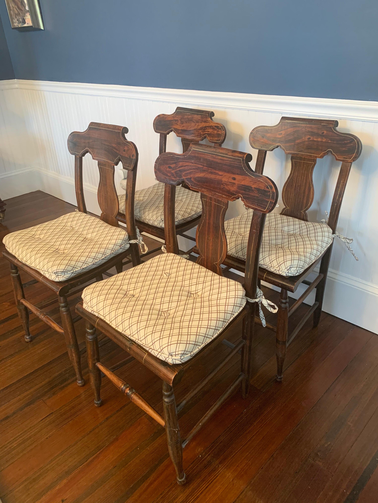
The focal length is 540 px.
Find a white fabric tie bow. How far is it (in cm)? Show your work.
Position in the image: (342, 237)
Edges: (325, 212), (358, 260)
Span in the image = √((358 - 325)² + (260 - 212)²) = 58 px
Real span ≈ 19.4 cm
Distance from the camera = focal length · real span / span in the image = 540 · 19.4 / 58 = 180.6 cm
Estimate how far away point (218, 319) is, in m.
1.39
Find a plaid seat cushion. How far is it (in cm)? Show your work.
Position in the image: (167, 306)
Edges: (84, 301), (241, 309)
Span in the image = √((241 - 84)² + (309 - 301)²) = 157 px
Real span ≈ 41.8 cm
Distance from the camera = focal length · real span / span in the image = 540 · 41.8 / 157 = 143.8 cm
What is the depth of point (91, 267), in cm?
170.4
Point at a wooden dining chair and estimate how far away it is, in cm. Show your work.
Position in the image: (184, 290)
Edges: (179, 483), (227, 149)
Span in the image = √((227 - 179)² + (483 - 149)²) = 337 px
Real span ≈ 90.4 cm
Distance from the camera = focal length · real span / span in the image = 540 · 90.4 / 337 = 144.9 cm
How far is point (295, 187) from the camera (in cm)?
186.6
